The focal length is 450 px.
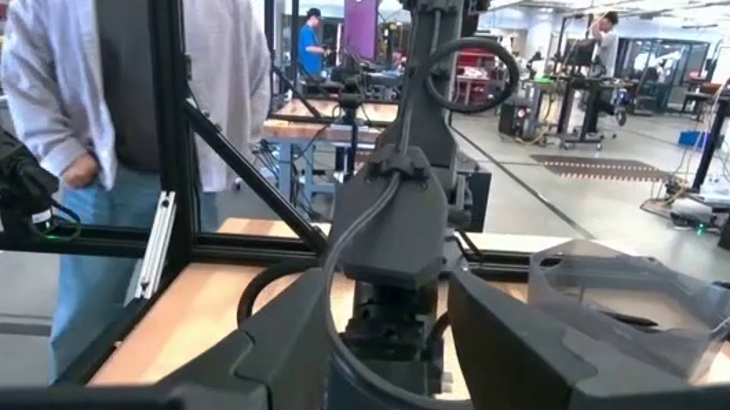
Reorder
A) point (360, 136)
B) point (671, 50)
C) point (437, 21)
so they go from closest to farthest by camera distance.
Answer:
point (437, 21) < point (360, 136) < point (671, 50)

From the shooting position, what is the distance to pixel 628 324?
479 millimetres

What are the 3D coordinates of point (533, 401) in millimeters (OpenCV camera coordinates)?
(26, 30, 67)

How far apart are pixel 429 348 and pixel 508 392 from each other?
17.0 centimetres

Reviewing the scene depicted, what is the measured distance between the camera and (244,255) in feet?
2.135

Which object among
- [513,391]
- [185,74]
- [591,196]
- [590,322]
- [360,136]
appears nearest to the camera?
[513,391]

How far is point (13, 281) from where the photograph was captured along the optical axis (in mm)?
2061

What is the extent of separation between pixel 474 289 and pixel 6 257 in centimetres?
290.5

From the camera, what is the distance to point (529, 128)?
5.536m

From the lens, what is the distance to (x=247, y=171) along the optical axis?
2.013 ft

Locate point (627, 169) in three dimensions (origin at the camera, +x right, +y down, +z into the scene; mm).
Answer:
(2709, -363, 4655)

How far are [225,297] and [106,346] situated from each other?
14.5 centimetres

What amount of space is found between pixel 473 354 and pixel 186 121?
0.584 m

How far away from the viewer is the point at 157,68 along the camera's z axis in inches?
22.12

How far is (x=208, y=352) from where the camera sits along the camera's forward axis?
64 mm

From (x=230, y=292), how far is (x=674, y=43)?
607.8 cm

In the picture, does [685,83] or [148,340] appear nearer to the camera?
[148,340]

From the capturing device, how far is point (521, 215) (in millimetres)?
3365

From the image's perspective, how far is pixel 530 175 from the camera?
4462mm

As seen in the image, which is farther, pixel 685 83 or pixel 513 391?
pixel 685 83

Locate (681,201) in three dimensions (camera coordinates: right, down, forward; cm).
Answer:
(255.3, -2.7, 364.0)

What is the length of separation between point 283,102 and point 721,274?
2738mm

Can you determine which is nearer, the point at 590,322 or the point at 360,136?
the point at 590,322
